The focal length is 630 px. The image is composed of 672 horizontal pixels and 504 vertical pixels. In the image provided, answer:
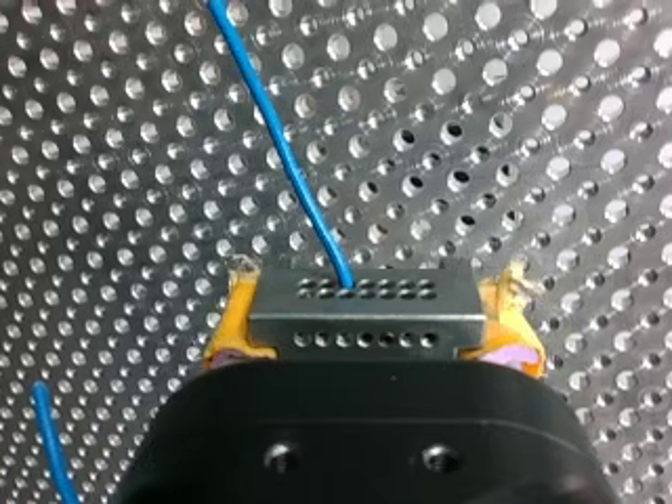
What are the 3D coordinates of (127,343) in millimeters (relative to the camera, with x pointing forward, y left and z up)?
(365, 119, -52)

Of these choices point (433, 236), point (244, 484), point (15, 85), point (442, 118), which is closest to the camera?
point (244, 484)

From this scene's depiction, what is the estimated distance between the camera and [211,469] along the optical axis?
0.071 meters

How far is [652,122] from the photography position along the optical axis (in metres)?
0.230

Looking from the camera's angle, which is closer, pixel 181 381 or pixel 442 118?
pixel 442 118

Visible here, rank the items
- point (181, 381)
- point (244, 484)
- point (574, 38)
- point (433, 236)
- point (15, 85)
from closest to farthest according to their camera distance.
point (244, 484) → point (574, 38) → point (433, 236) → point (15, 85) → point (181, 381)

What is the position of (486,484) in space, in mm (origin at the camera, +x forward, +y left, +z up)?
(68, -16, -25)

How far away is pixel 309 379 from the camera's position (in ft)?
0.271

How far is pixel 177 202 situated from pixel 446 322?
0.748ft

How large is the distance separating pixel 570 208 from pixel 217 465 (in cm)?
21.6

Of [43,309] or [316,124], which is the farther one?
[43,309]

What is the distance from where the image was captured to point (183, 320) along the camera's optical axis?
34.6 cm

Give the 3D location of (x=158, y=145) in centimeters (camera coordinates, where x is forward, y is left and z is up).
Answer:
(30.3, 8.4, 5.0)

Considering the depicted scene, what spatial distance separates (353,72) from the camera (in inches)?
10.16

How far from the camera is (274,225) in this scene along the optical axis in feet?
0.996

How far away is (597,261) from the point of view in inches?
10.17

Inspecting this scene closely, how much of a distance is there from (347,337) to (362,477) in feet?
0.147

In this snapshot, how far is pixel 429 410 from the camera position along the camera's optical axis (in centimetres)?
7.7

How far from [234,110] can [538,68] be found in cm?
13.0

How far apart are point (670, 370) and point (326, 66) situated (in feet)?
0.645

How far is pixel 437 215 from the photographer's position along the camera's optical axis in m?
0.272

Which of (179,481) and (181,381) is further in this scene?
(181,381)

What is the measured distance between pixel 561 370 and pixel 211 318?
0.180 m
